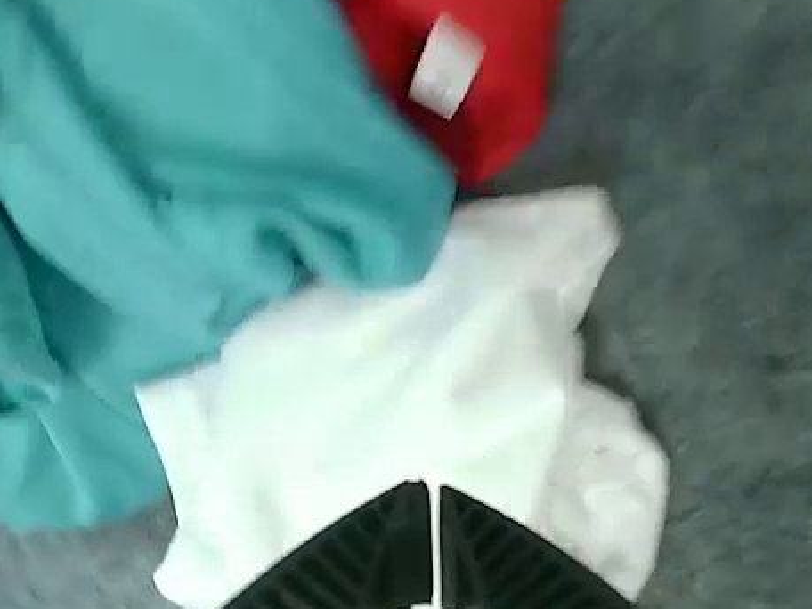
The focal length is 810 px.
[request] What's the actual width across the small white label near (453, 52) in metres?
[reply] 0.013m.
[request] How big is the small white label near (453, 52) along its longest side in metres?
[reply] 0.020m.
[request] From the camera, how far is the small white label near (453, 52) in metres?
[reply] 0.198m.
